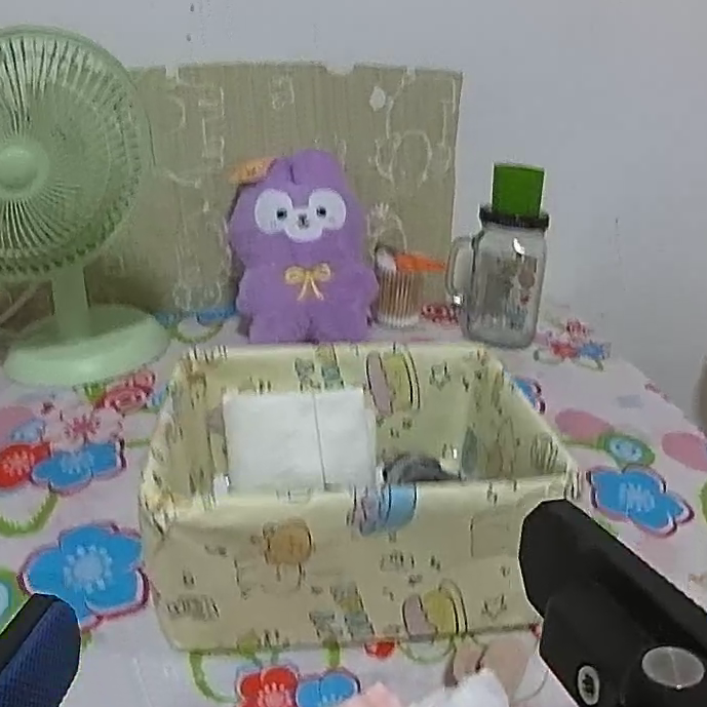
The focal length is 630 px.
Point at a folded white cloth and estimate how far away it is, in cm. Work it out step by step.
Location: (297, 434)
Edge pixels: (226, 445), (374, 436)
Apparent size = √((374 − 226)² + (445 − 436)²) = 148 px
Physical size ≈ 8.9 cm
Depth = focal length × physical size ÷ apparent size = 630 × 8.9 ÷ 148 = 37.9 cm
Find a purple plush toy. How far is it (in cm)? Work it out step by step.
Location: (300, 263)
Edge pixels: (234, 257), (365, 241)
Apparent size = √((365 − 234)² + (257 − 241)²) = 132 px
Physical size ≈ 13.4 cm
Depth = focal length × physical size ÷ apparent size = 630 × 13.4 ÷ 132 = 64.0 cm
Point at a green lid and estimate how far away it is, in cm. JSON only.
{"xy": [518, 190], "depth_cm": 57.5}
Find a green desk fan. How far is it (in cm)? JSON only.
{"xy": [26, 196], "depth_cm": 42.7}
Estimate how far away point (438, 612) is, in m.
0.298
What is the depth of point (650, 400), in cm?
55.1
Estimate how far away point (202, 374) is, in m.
0.381
